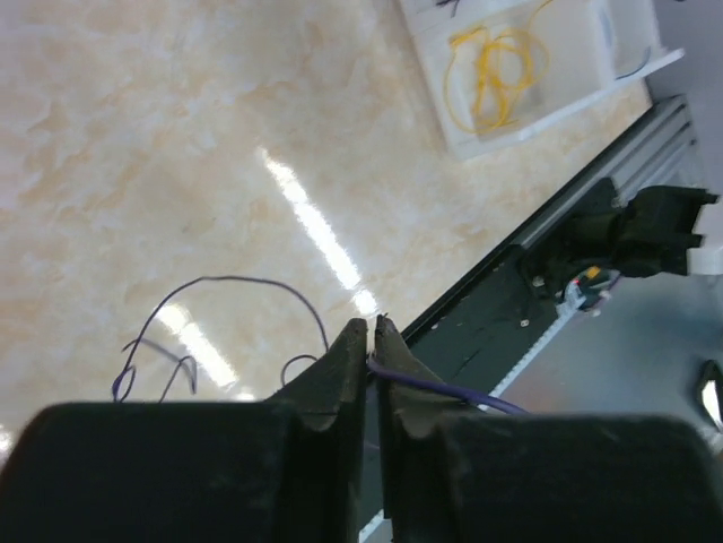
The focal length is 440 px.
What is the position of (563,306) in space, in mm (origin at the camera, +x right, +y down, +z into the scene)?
(248, 43, 557)

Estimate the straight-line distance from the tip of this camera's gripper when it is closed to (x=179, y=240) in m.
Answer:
0.246

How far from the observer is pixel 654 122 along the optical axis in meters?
0.623

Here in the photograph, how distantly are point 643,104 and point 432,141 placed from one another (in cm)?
37.4

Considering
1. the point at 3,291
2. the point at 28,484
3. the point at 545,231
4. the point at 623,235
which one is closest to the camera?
the point at 28,484

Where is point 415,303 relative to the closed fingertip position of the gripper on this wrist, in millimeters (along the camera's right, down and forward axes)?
(48, 13, 303)

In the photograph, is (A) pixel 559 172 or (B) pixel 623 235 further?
(A) pixel 559 172

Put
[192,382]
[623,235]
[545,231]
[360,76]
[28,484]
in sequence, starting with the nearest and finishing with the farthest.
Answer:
[28,484], [192,382], [360,76], [623,235], [545,231]

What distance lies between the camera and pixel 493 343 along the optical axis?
19.66 inches

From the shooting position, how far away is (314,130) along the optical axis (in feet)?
1.269

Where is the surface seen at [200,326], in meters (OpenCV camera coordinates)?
(-0.134, 0.044, 0.354)

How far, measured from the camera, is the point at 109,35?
1.011 ft

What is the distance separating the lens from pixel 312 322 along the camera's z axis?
15.77 inches

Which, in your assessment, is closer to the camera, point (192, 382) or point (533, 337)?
point (192, 382)

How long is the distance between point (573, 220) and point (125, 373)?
1.623 ft

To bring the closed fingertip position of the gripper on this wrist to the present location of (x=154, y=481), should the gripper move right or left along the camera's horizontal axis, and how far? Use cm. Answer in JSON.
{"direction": "left", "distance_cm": 1.6}

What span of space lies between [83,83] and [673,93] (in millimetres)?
760

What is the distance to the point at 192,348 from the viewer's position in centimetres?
35.3

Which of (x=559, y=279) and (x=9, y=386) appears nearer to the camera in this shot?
(x=9, y=386)

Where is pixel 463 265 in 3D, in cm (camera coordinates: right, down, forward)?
(10.4, -0.7, 47.9)

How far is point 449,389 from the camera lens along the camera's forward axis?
0.281ft

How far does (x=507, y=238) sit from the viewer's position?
51.3 cm

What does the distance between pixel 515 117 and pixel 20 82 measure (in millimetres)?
440

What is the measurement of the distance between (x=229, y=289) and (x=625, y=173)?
0.538 meters

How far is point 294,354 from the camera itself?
394mm

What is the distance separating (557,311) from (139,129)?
0.490m

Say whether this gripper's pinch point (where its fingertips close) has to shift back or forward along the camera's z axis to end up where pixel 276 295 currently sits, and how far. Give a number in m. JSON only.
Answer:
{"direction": "forward", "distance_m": 0.233}
